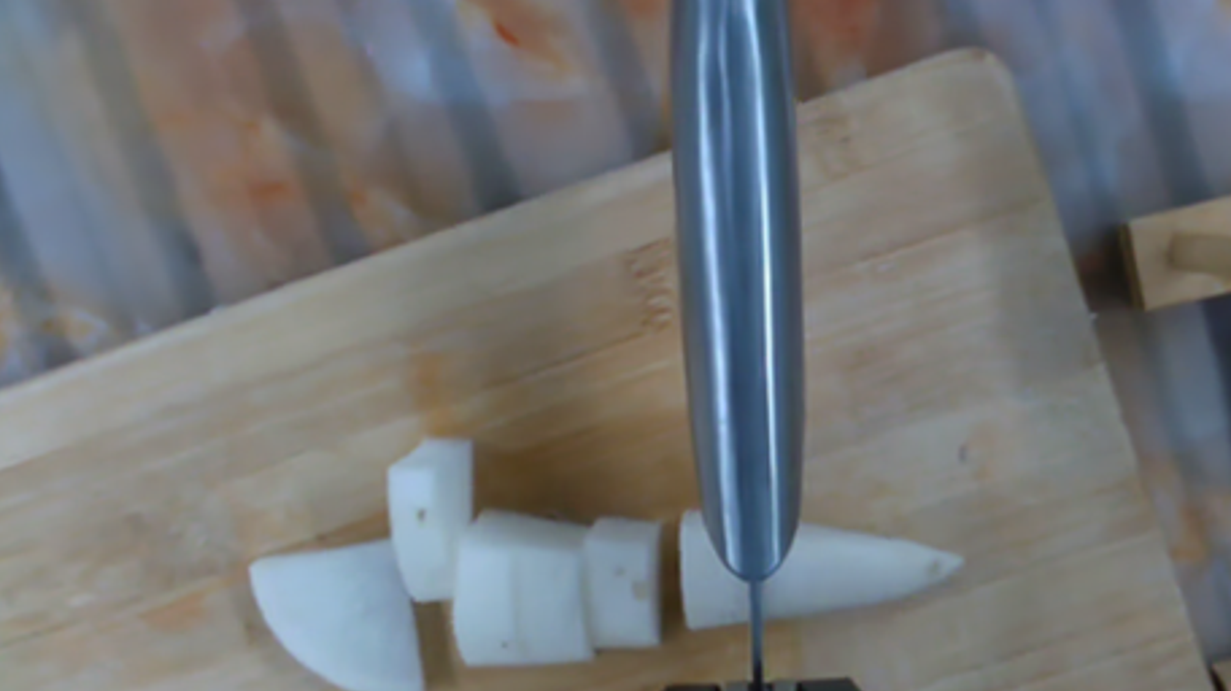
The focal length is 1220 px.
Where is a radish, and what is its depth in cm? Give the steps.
Location: (330, 592)
Endpoints: (325, 551), (346, 690)
Size in pixels = sqrt((346 - 325)**2 + (690 - 551)**2) = 141 px
Real size ~ 3.4 cm
Depth = focal length * real size / size in pixels = 1220 * 3.4 / 141 = 29.4 cm
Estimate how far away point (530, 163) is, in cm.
30.2
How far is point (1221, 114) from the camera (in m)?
0.298
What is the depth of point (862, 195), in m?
0.284
